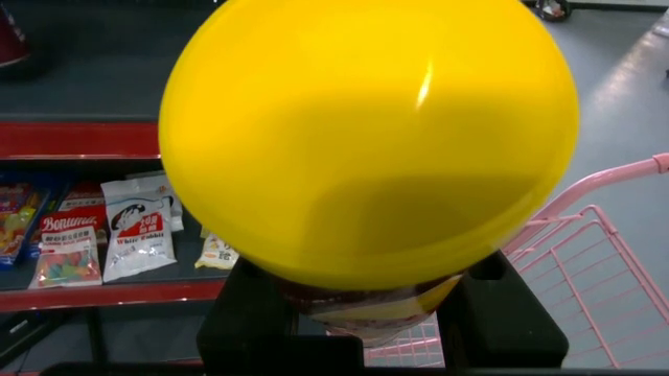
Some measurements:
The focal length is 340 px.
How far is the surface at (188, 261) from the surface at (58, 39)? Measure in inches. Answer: Measured point to point, the surface at (188, 261) and the surface at (58, 39) are 17.4 in apart.
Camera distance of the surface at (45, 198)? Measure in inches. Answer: The surface at (45, 198) lies at roughly 29.7 in from the camera.
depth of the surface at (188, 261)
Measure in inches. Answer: From where the picture was taken, the surface at (188, 261) is about 28.3 in away.
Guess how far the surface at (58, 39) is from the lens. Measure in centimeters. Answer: Measured from the camera, the surface at (58, 39) is 47.7 cm away.
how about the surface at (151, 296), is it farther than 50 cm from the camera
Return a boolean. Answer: true
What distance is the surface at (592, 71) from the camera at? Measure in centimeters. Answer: The surface at (592, 71) has a depth from the camera of 246.5 cm.
